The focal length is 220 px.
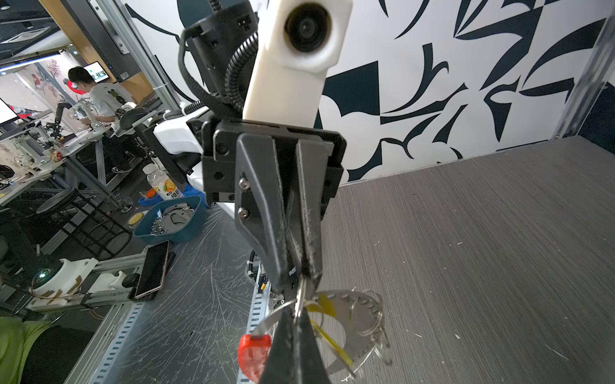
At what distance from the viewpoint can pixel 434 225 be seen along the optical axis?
497mm

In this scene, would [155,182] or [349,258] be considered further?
[155,182]

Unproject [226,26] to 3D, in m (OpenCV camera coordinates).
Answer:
(-0.051, -0.120, 0.165)

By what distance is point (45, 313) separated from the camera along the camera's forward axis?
709mm

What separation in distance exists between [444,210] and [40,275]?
1.166m

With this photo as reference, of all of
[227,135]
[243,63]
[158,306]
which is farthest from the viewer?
[158,306]

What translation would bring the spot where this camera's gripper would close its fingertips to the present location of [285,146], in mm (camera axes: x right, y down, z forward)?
(-4, -79, 42)

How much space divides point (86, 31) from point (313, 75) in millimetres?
633

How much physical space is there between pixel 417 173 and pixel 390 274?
0.317 meters

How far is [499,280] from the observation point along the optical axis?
1.266 ft

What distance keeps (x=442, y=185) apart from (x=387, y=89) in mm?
279

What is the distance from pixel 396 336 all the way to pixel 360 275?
121mm

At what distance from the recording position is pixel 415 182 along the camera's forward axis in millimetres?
603

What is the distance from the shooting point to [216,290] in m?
0.554

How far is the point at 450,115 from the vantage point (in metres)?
0.600

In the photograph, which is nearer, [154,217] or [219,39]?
[219,39]

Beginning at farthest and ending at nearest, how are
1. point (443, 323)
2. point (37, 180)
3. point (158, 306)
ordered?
point (37, 180) > point (158, 306) > point (443, 323)

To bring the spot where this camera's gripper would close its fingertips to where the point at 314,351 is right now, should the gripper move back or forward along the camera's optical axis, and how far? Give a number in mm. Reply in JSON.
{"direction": "back", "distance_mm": 27}

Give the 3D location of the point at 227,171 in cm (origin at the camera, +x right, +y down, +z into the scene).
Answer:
(-4.4, -1.4, 14.6)

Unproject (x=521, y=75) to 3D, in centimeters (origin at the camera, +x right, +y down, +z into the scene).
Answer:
(56.2, -27.2, 52.9)

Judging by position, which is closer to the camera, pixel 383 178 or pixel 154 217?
pixel 383 178

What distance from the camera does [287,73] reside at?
0.119m

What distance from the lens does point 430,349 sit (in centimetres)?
35.1

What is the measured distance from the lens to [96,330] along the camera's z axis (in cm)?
59.0

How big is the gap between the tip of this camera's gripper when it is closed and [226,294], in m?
0.507

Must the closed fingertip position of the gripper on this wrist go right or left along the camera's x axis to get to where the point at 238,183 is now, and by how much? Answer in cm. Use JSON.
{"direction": "left", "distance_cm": 3.4}

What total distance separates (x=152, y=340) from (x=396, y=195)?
0.700m
